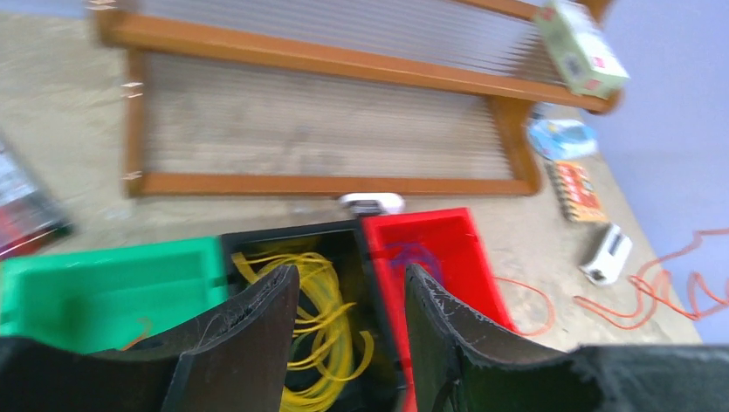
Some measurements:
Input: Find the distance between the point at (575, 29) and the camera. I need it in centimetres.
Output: Roughly 39.9 centimetres.
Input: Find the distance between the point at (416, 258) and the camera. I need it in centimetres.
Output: Roughly 40.0 centimetres.
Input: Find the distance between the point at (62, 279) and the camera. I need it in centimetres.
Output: Roughly 24.7 centimetres.
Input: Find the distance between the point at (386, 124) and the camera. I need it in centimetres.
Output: Roughly 49.6 centimetres.
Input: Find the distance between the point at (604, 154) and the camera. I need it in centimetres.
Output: Roughly 69.6 centimetres.
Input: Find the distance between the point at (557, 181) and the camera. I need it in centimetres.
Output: Roughly 57.4 centimetres.
